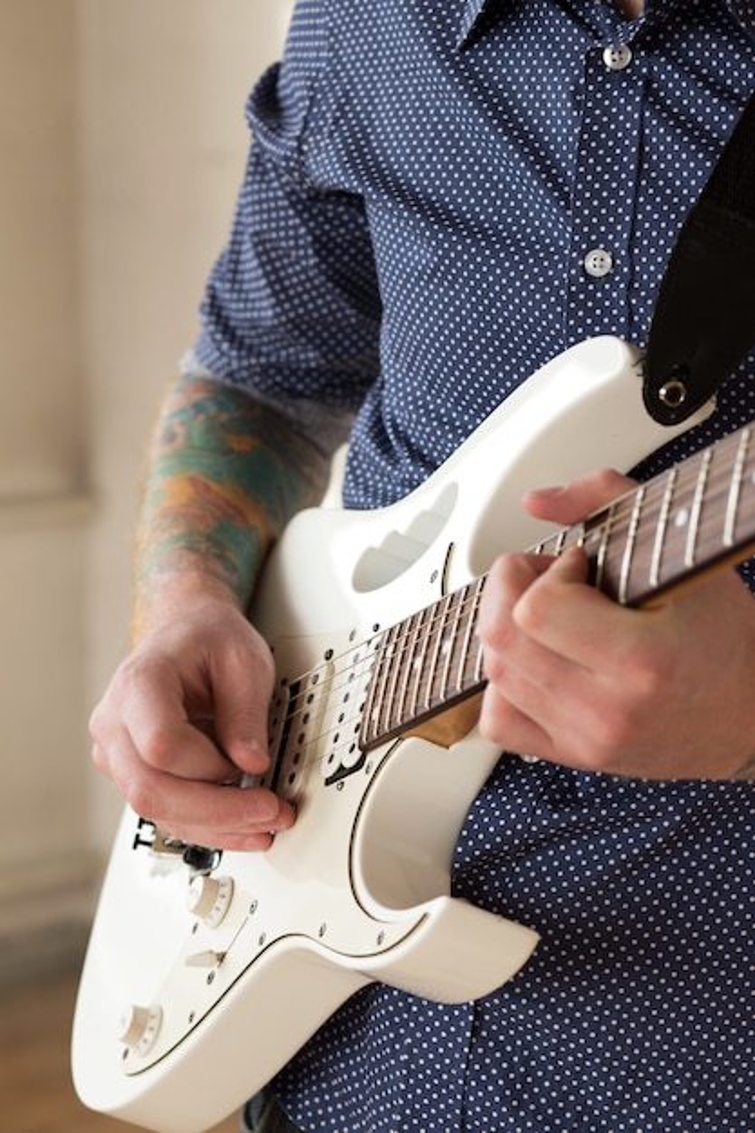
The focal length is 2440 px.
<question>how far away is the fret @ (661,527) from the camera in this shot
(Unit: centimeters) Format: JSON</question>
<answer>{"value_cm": 102.1}</answer>
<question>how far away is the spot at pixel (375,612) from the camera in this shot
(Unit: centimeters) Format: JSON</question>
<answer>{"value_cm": 129.5}</answer>
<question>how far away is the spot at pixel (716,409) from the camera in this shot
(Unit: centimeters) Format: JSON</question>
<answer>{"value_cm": 118.5}</answer>
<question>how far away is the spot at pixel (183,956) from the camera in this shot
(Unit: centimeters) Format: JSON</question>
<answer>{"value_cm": 136.8}</answer>
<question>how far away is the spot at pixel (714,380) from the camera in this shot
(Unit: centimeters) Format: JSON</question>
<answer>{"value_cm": 115.4}</answer>
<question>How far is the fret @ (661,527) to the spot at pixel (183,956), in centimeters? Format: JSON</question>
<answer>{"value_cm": 47.6}</answer>
